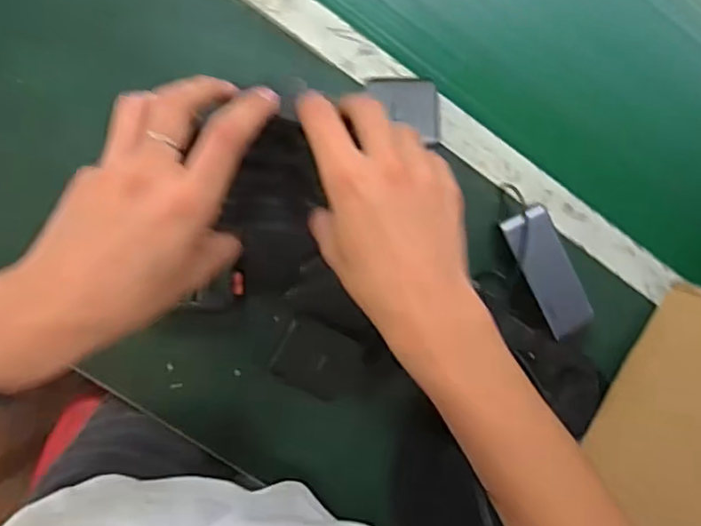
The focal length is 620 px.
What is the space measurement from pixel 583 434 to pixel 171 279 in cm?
46.9

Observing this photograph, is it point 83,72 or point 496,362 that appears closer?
point 496,362

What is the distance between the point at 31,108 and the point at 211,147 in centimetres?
43.8

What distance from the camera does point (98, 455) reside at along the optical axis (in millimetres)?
651

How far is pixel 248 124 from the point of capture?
14.26 inches

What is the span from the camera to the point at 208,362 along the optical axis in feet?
2.24

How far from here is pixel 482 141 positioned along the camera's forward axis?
62.3cm

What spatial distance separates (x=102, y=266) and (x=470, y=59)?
2.036ft

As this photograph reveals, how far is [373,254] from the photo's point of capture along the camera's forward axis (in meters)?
0.34

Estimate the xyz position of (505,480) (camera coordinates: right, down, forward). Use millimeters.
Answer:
(86, 119, 331)

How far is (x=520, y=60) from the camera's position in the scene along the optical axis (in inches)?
31.40

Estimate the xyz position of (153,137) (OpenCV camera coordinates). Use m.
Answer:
(-0.103, -0.069, 0.365)

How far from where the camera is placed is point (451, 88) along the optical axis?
33.73 inches

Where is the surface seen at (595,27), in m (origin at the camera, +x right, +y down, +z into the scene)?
(0.309, -0.296, 0.734)

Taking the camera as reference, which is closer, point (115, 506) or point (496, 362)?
point (496, 362)

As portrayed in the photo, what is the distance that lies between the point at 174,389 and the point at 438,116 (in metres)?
0.39

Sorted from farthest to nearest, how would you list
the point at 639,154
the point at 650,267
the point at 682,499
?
the point at 639,154, the point at 650,267, the point at 682,499

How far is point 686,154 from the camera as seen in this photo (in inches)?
27.97

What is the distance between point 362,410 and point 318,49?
0.37 metres

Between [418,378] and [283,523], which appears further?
[283,523]

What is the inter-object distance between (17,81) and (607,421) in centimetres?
69.3

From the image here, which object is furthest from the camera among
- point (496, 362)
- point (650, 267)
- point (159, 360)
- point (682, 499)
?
point (159, 360)

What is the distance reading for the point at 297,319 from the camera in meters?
0.65
